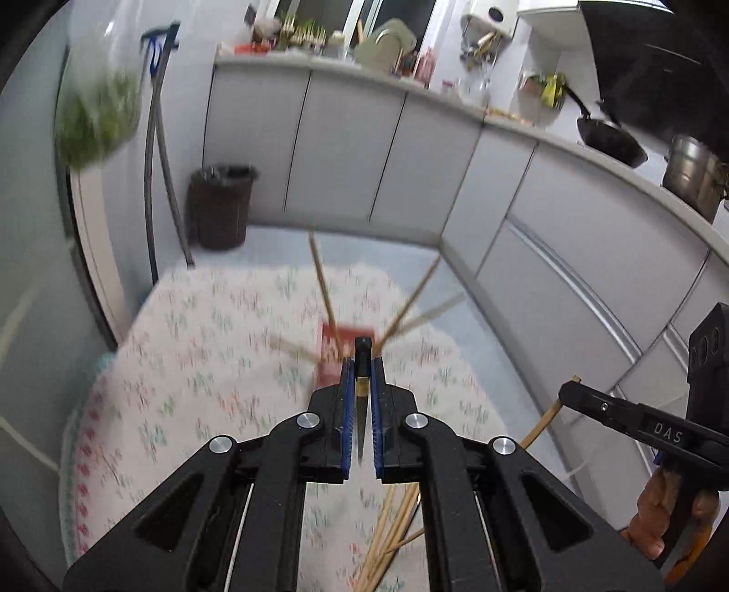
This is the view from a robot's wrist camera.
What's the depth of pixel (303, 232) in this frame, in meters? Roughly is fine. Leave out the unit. 1.28
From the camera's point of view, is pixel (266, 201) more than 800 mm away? Yes.
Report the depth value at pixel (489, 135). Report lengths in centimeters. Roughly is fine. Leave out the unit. 103
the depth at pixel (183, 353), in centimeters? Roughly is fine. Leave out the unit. 35
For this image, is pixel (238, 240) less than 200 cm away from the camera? Yes.
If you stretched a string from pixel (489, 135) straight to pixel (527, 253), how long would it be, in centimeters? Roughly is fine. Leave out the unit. 60
